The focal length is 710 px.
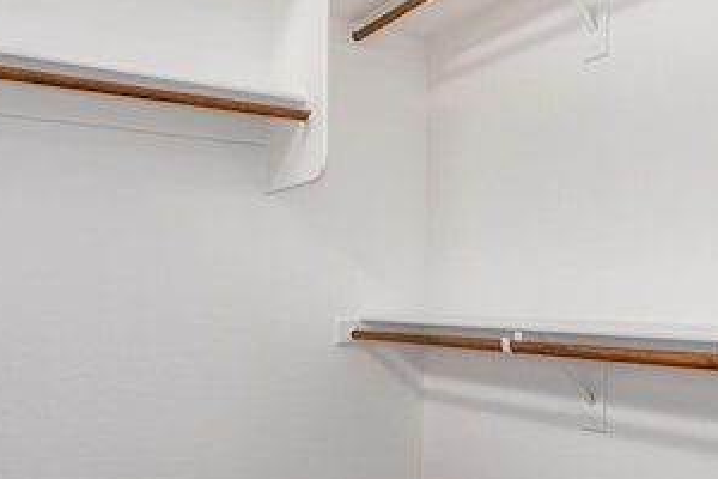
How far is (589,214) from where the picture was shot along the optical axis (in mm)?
1897

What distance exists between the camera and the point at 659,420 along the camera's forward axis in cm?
168

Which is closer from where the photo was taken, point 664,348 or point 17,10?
point 664,348

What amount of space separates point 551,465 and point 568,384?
0.24 m

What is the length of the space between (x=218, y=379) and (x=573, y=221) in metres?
1.10

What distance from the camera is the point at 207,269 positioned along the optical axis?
209 cm

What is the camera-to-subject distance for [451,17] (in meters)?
2.29

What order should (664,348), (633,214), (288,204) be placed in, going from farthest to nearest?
(288,204)
(633,214)
(664,348)

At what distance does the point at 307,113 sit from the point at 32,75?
2.23 ft

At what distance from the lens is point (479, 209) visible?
226cm

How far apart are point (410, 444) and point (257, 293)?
0.78 meters

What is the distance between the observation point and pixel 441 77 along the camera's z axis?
2451mm

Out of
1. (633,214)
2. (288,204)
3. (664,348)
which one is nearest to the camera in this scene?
(664,348)

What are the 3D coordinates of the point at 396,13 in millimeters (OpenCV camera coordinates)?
(106, -641, 2111)

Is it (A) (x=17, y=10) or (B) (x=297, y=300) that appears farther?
(B) (x=297, y=300)

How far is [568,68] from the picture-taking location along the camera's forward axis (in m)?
1.97

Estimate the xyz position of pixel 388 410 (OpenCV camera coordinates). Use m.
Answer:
(0.10, 0.58, 2.38)

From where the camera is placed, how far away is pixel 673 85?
67.1 inches

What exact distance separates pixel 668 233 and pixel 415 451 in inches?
46.2

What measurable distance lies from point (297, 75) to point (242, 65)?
0.74 feet

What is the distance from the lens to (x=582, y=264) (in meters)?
1.91

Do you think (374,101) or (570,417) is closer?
(570,417)

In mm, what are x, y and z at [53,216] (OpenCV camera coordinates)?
(-806, -55, 1882)
